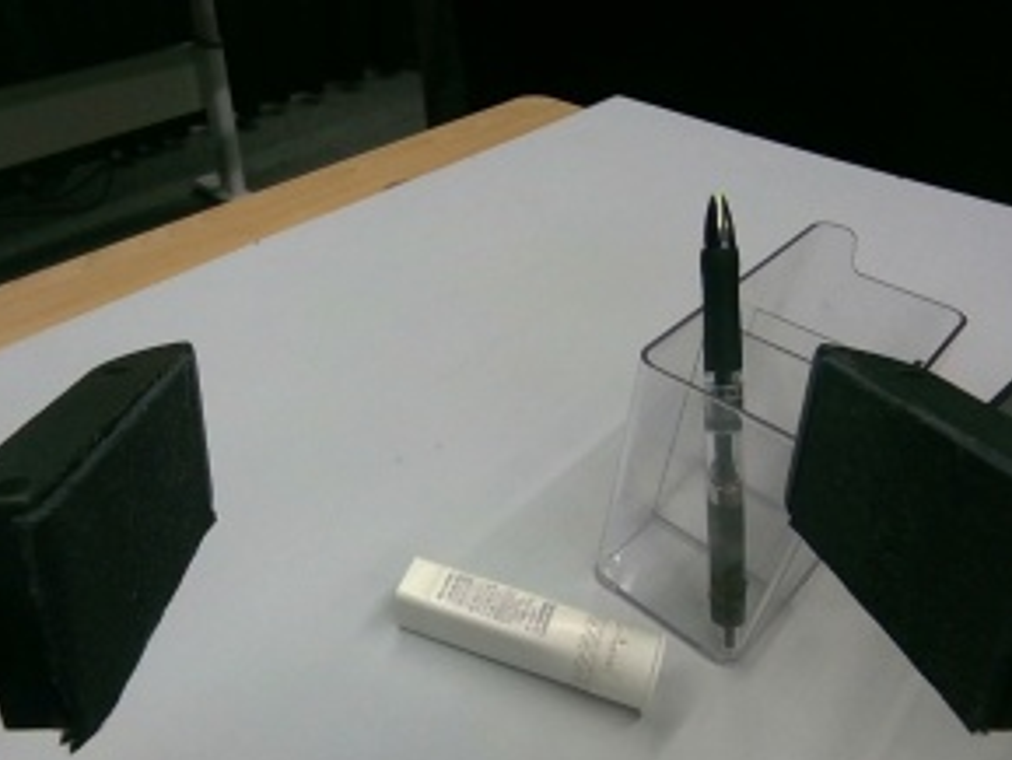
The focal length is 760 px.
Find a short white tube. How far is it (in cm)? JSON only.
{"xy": [534, 632], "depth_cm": 24.2}
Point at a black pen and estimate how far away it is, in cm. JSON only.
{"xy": [723, 422], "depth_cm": 20.6}
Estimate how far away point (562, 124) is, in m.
0.64
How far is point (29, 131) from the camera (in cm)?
158.9
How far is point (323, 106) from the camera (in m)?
2.53
